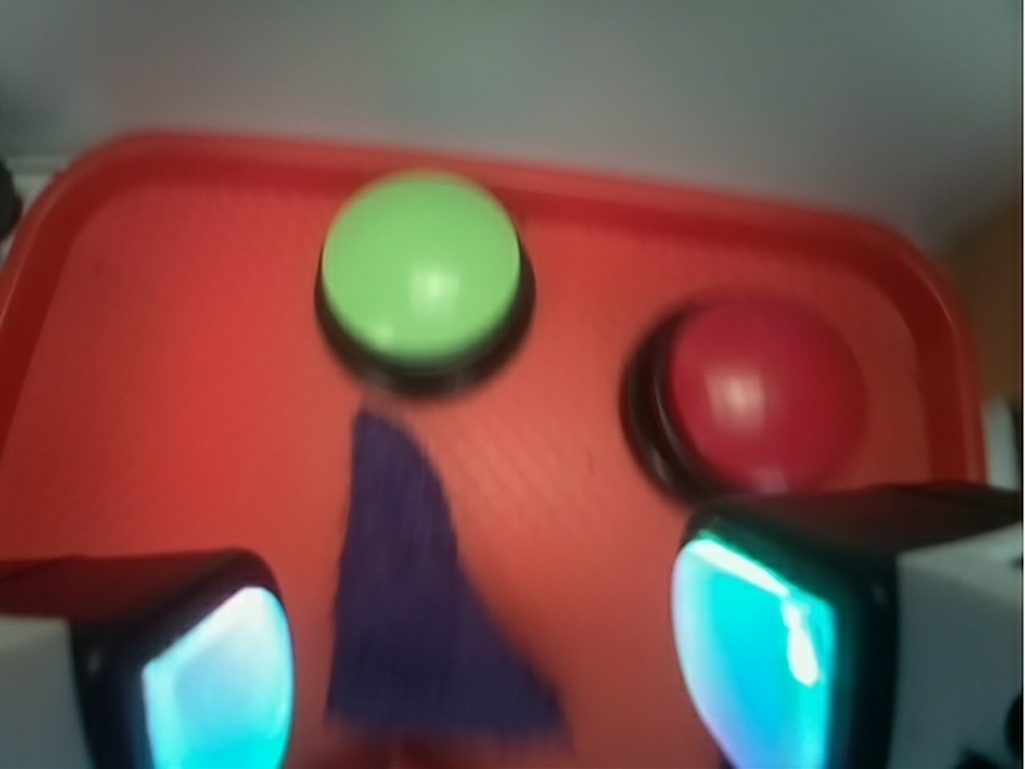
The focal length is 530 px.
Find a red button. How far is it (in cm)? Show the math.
Position in the image: (766, 385)
Edges: (668, 394), (864, 394)
Size in the image = 864 - 668 = 196 px
Actual size ≈ 6.6 cm
Distance from the camera = focal length * actual size / size in the image = 530 * 6.6 / 196 = 17.8 cm
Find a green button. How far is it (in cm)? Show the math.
Position in the image: (422, 249)
Edges: (326, 246), (516, 289)
Size in the image = sqrt((516 - 326)^2 + (289 - 246)^2) = 195 px
Actual size ≈ 6.9 cm
Distance from the camera = focal length * actual size / size in the image = 530 * 6.9 / 195 = 18.8 cm
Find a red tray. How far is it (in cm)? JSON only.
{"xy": [180, 404], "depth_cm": 20.4}
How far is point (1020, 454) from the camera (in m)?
0.206
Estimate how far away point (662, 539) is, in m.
0.190
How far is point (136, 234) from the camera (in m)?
0.226
